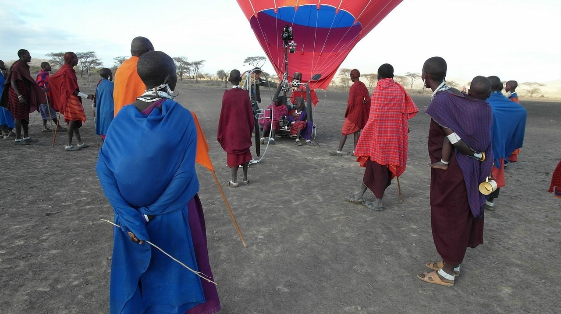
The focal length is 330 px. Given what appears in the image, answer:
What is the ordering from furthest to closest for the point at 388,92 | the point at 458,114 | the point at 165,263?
the point at 388,92, the point at 458,114, the point at 165,263

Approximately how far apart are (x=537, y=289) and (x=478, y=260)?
0.53m

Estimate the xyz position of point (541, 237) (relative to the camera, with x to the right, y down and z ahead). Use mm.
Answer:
(3015, 931, 3799)

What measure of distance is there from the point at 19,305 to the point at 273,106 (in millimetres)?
7067

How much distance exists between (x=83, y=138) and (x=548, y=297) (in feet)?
30.3

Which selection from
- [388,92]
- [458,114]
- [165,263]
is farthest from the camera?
[388,92]

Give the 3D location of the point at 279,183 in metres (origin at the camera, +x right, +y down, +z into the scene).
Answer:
(-0.02, 0.44, 5.51)

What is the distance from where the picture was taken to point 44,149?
6984 mm

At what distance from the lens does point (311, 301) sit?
262 cm

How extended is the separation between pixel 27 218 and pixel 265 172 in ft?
11.6

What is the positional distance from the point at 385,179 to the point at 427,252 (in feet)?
4.00

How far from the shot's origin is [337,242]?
357 cm

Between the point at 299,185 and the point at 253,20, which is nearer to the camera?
the point at 299,185

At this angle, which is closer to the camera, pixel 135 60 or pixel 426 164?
pixel 135 60

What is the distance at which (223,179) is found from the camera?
18.6ft

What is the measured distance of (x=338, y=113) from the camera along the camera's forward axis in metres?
15.6

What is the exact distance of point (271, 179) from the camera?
18.7 feet

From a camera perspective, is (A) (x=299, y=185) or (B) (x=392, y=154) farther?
(A) (x=299, y=185)

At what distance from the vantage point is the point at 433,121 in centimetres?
283

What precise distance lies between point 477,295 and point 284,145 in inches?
239

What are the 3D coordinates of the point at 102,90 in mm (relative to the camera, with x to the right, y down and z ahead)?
(-2921, -1096, 5383)

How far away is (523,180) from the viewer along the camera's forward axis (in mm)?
5953

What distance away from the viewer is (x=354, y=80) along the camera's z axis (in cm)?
741
